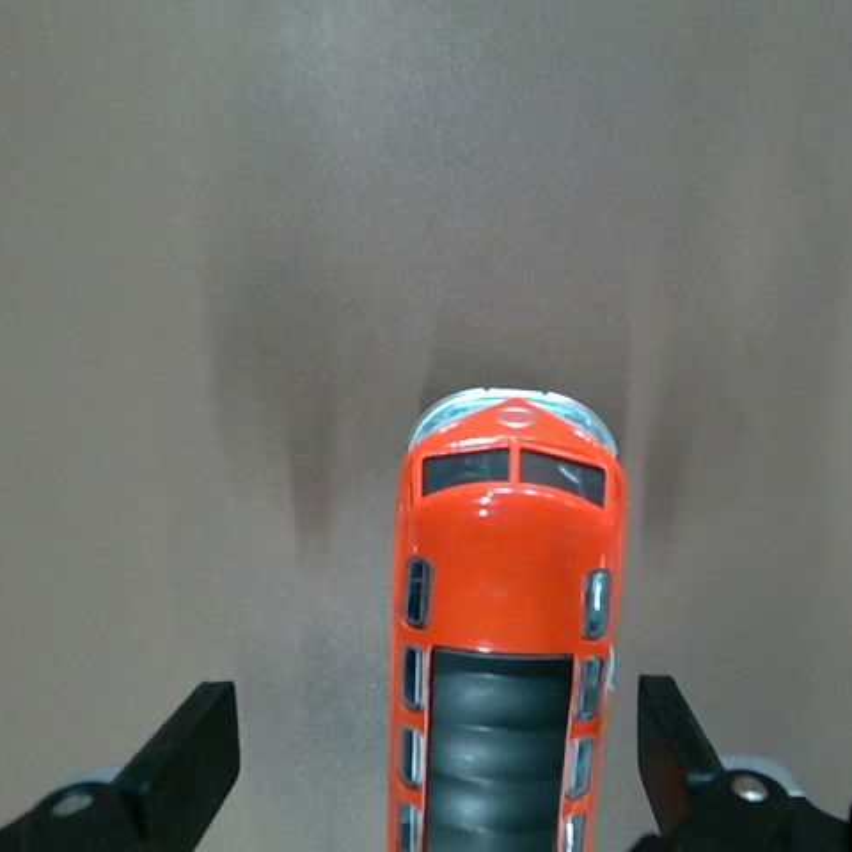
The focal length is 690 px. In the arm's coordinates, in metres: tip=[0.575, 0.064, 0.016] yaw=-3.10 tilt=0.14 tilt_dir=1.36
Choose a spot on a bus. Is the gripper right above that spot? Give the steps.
Bus: pixel (432, 755)
Going straight down, the gripper lands at: (441, 693)
Gap right in the image ~ 0.001 m
Gap up in the image ~ 0.008 m, after correcting for the viewing angle (in raw pixels, the point is below the landing spot)
Image right, in the arm's axes = (cos(yaw), sin(yaw)) = (cos(-3.10), sin(-3.10)) = (-0.999, -0.042)
Image up, in the arm's axes = (-sin(yaw), cos(yaw)) = (0.042, -0.999)
Move = gap right * image right + gap up * image up = 0.001 * (-0.999, -0.042) + 0.008 * (0.042, -0.999) = (-0.001, -0.008) m
Target = tip + move = (0.575, 0.064) + (-0.001, -0.008) = (0.574, 0.056) m
Length of the move = sqrt((-0.001)**2 + (-0.008)**2) = 0.008 m
Lined up (within 0.02 m)? 0.008 < 0.02, so yes
